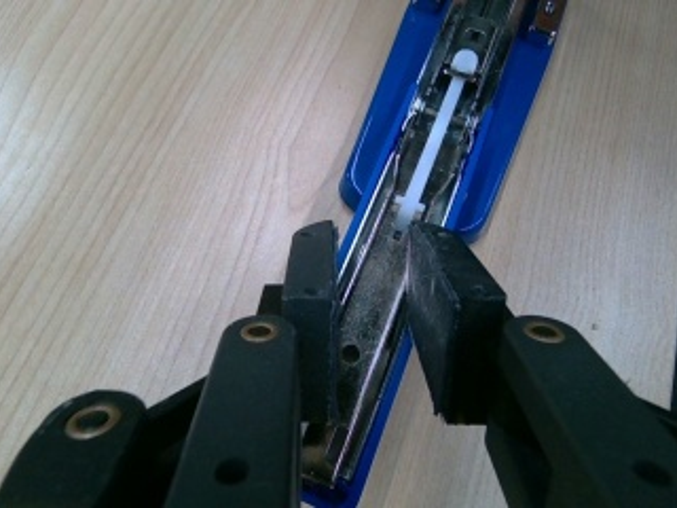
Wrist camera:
the spot at (593,369) distance from lens: 6.5 centimetres.
depth at the spot at (119,265): 14.8 centimetres.
the spot at (481,240) distance from lens: 15.4 centimetres.
